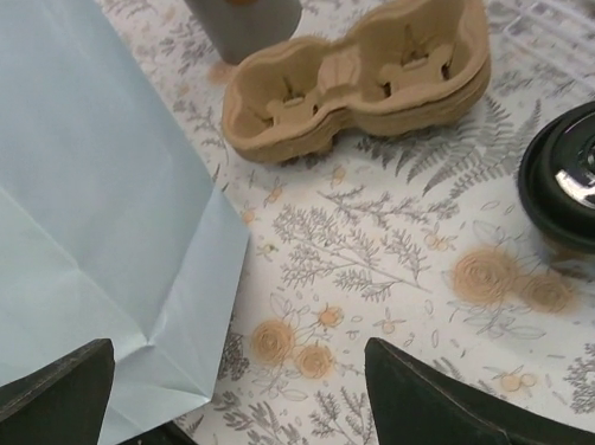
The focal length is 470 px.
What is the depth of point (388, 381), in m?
0.12
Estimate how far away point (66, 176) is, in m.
0.24
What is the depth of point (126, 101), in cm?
29.4
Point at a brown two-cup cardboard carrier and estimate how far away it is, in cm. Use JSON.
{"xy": [409, 70], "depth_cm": 38.7}
